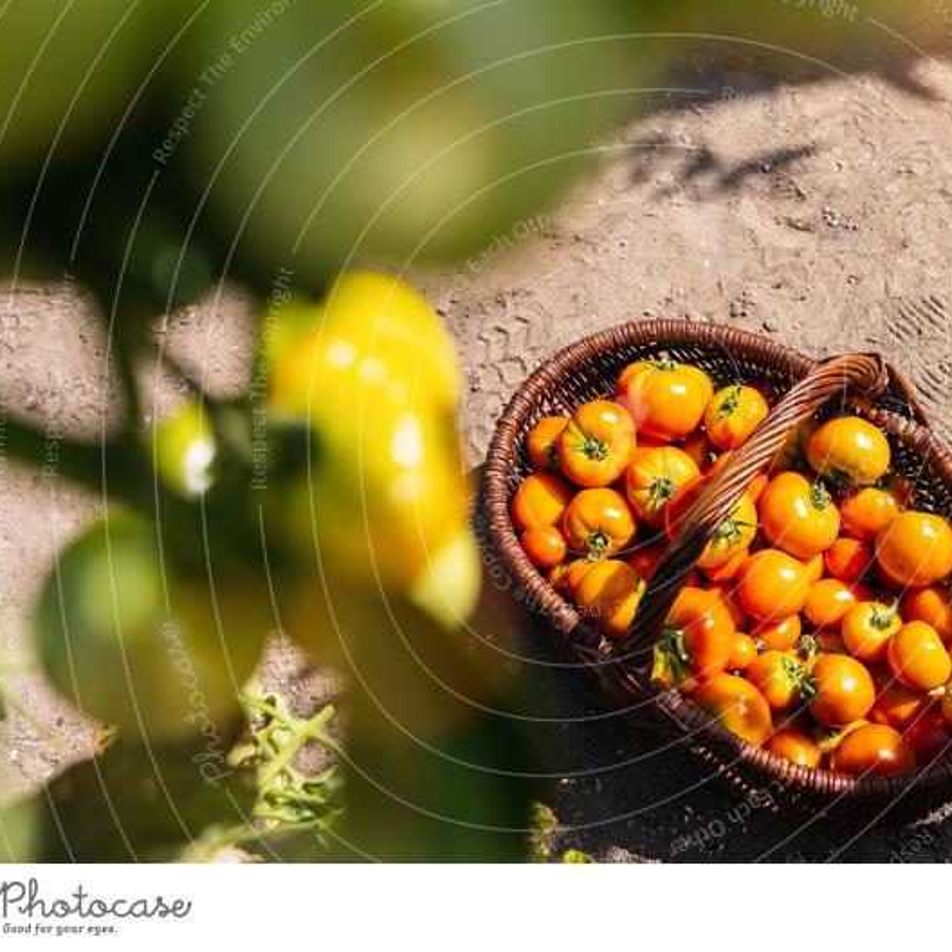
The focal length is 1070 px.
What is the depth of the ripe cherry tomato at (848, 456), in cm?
95.1
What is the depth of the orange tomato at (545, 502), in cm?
96.1
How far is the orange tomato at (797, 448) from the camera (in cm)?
98.4
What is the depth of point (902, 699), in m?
0.937
